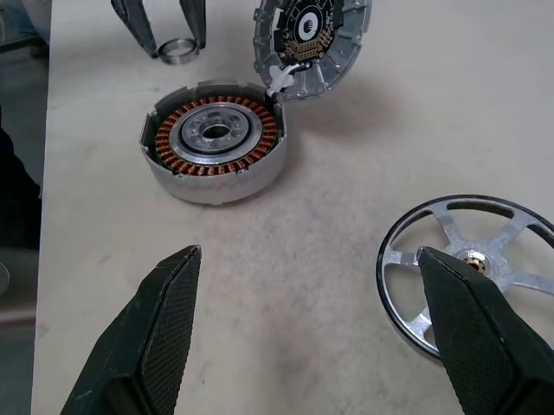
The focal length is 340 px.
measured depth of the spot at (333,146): 209 millimeters
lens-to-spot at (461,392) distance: 77 millimeters
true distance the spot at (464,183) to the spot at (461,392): 134 millimeters
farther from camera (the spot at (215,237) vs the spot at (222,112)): the spot at (222,112)
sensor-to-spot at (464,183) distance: 183 millimeters
